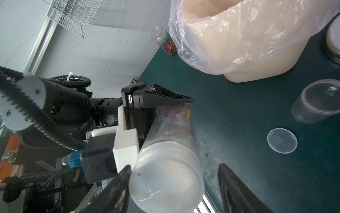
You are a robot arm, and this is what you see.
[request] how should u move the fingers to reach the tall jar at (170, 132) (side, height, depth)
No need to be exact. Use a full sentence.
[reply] In the end effector's own frame, reaching the tall jar at (170, 132) takes a move of 0 cm to the left, 2 cm up and 2 cm forward.
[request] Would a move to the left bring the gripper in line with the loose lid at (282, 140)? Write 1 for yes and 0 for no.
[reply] 0
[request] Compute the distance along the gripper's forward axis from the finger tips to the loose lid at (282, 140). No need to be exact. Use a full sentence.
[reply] Along the gripper's pointing direction, the loose lid at (282, 140) lies ahead of the fingertips by 16 cm.
